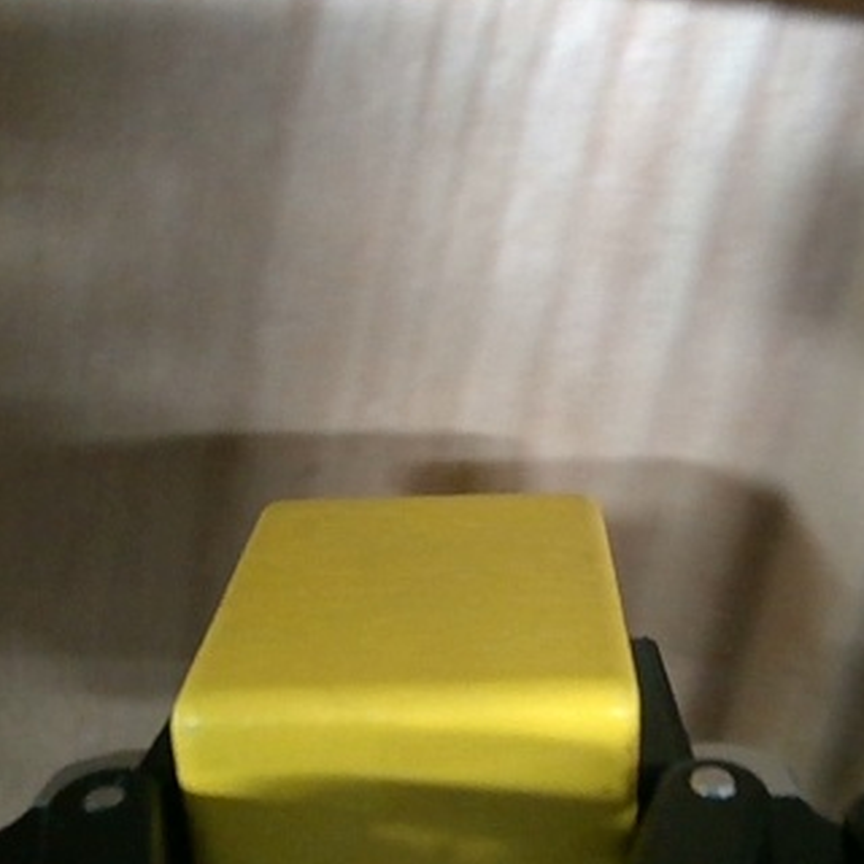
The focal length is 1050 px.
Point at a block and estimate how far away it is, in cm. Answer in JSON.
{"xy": [403, 695], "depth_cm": 11.7}
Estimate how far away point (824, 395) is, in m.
0.196
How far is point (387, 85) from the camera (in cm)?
17.7
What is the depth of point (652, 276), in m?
0.192
